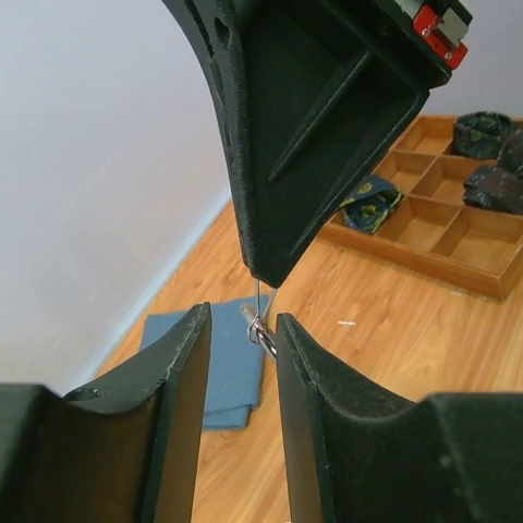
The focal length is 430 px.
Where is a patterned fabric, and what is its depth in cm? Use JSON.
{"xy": [369, 206], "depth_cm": 63.1}
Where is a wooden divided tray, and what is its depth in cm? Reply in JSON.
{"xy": [476, 250], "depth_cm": 54.9}
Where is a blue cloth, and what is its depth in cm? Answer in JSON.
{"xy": [233, 387], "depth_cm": 59.6}
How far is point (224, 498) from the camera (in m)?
0.52
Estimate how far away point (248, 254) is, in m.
0.15
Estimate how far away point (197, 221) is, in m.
0.93
